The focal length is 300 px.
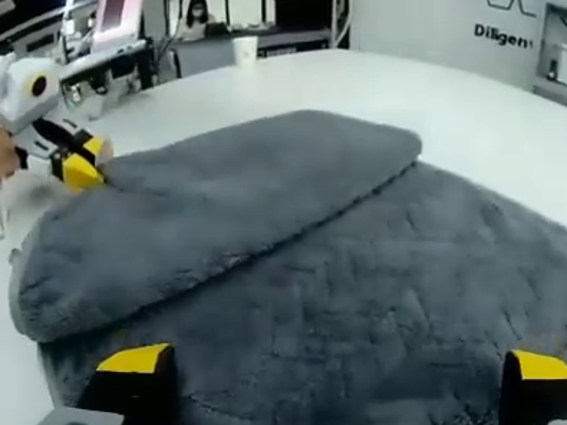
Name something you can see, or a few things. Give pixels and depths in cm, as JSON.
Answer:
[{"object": "monitor", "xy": [125, 0], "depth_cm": 50.0}, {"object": "grey towel", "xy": [343, 274], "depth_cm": 16.5}, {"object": "white table", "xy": [484, 118], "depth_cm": 39.5}, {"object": "cup", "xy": [244, 49], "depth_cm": 75.5}]

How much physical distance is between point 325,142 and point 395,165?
0.071 meters

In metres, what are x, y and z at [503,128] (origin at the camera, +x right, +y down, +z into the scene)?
(0.326, -0.131, 0.359)

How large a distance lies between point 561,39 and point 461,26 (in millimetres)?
868

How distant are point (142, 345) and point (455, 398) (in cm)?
15.3

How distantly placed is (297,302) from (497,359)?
10.8cm

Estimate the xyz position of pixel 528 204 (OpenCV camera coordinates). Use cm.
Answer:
(21.8, -0.8, 20.8)

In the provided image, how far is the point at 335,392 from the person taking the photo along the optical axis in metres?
0.111

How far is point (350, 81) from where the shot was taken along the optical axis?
1.878 ft

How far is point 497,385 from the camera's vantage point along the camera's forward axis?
97 millimetres

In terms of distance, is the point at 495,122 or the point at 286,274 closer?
the point at 286,274

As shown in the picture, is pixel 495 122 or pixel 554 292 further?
pixel 495 122

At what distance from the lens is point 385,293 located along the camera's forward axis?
152mm

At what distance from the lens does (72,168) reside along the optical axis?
24.5 cm

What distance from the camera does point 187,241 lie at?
7.26 inches

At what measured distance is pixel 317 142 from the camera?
277 mm

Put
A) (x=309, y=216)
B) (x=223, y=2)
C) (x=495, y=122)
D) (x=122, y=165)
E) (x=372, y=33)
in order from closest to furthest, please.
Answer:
(x=309, y=216)
(x=122, y=165)
(x=495, y=122)
(x=372, y=33)
(x=223, y=2)

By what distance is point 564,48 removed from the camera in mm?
1071
